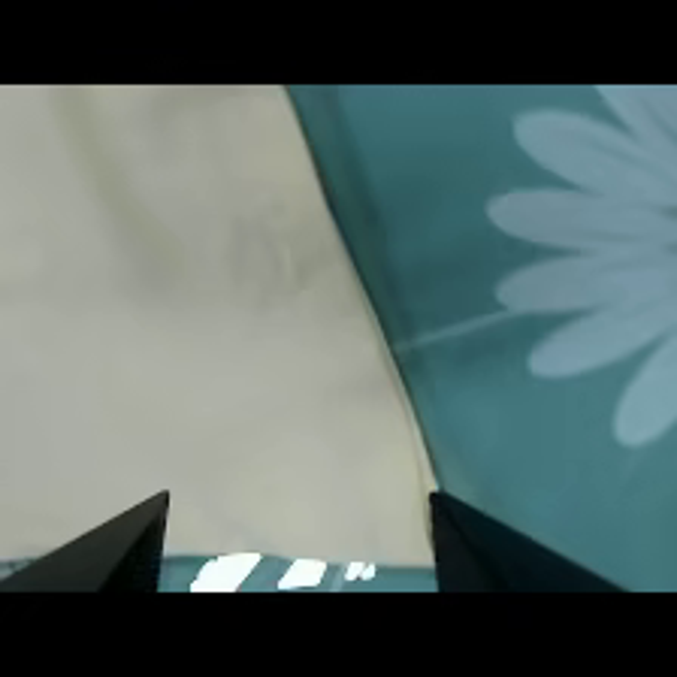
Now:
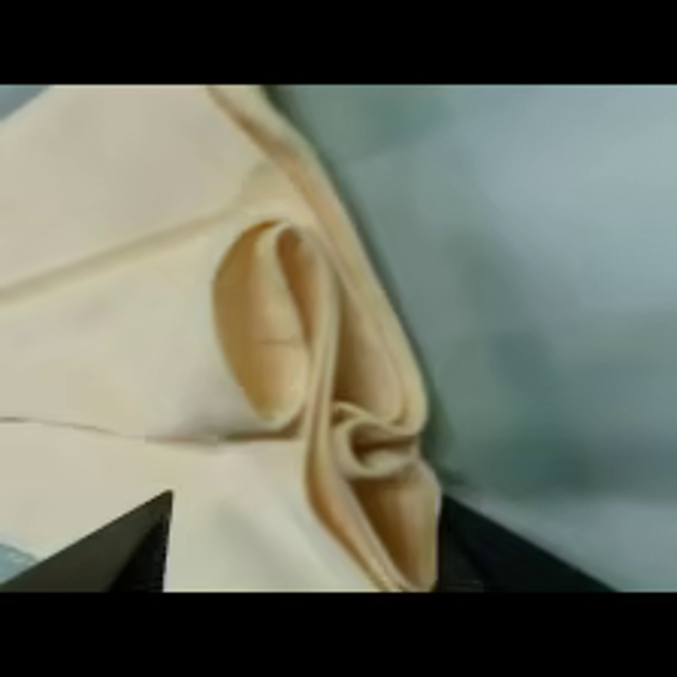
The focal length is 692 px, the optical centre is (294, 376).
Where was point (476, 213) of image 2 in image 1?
out of view
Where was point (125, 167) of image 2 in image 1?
out of view
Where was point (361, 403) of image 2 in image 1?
out of view
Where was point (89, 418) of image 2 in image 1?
out of view
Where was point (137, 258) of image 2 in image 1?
out of view
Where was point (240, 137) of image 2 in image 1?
out of view
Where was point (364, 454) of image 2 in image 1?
out of view
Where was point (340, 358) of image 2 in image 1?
out of view
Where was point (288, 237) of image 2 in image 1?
out of view
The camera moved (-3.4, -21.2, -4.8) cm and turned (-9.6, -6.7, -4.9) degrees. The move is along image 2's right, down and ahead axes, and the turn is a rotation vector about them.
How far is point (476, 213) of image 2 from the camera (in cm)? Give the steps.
In image 1: out of view, so can't triangulate
Depth ≈ 14.0 cm
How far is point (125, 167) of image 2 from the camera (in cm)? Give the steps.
In image 1: out of view, so can't triangulate
Depth ≈ 20.7 cm
